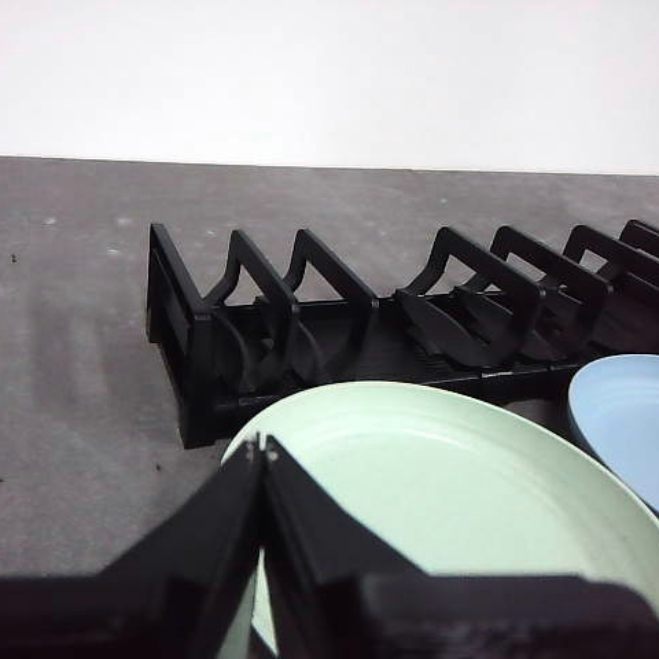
If you want to line up with the green plate at x=471, y=488, is it a left or a right move?
Right.
How far in front of the end effector tip, along its axis, is the blue plate at x=629, y=398 (centimetres)? A rough figure will do.
Approximately 25 cm.
Looking through the wrist camera, do I go up or down to face the green plate at x=471, y=488 head-on?
Down.
How far ahead of the fingertips is the green plate at x=471, y=488, measured along the gripper's pointing direction (centimetres)? A rough figure will do.
Approximately 16 cm.
Is the rack at x=507, y=337 to your left, gripper-wise?
No.
which way to nudge the arm for the blue plate at x=629, y=398, left or right
Right.
